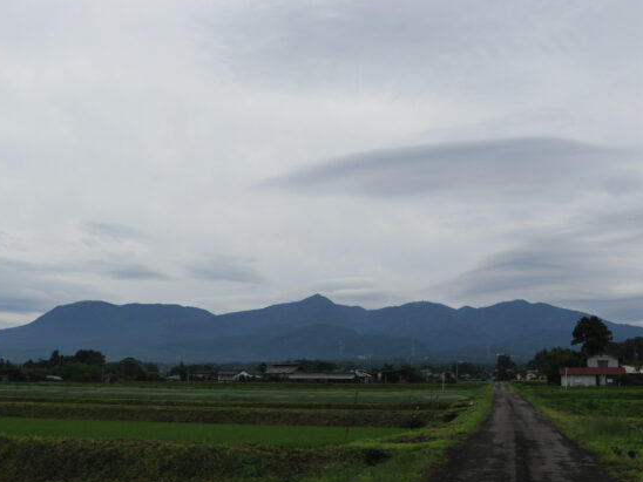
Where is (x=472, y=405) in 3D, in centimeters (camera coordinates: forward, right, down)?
(6360, 1555, 1707)

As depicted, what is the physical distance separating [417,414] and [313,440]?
19160 millimetres

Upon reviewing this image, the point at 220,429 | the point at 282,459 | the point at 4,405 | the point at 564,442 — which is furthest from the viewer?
the point at 4,405

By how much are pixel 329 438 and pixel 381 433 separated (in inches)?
162

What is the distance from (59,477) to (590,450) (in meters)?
23.3

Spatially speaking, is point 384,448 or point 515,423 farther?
point 515,423

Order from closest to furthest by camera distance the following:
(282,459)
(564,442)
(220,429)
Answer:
(282,459) < (564,442) < (220,429)

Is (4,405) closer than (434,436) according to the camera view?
No

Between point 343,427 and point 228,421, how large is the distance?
31.3 feet

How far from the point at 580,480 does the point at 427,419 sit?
2993 cm

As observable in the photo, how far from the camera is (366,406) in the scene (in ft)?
196

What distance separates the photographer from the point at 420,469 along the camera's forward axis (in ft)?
70.2

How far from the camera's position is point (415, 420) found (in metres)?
47.5

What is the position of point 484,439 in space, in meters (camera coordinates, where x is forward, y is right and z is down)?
(31.66, 8.34, 10.25)

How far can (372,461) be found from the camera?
83.3 feet

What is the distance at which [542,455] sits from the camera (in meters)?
25.7

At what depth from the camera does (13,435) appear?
2962cm

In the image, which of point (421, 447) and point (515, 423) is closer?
point (421, 447)

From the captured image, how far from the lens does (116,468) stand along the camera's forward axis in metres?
25.3

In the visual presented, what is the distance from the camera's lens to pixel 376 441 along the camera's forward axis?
30362 mm

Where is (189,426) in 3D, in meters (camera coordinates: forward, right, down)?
(42.77, -9.46, 13.31)

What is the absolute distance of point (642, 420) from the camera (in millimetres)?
44937

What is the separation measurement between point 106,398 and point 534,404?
162 ft
